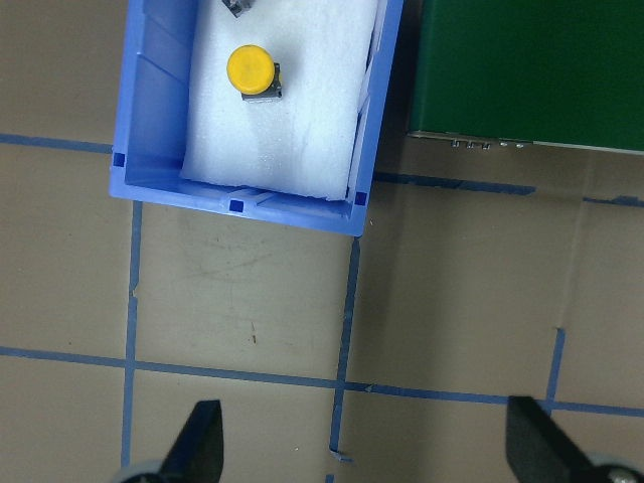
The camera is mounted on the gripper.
Prompt: I'm about to grab the yellow button. How wide is it (millimeters)?
Response: 37 millimetres.

Prompt: The foam at x=289, y=145 to the yellow button at x=252, y=67, how far (millimeters)?
Response: 99 millimetres.

Prompt: What's the range from the camera to the foam (millimeters)?
Response: 460 millimetres.

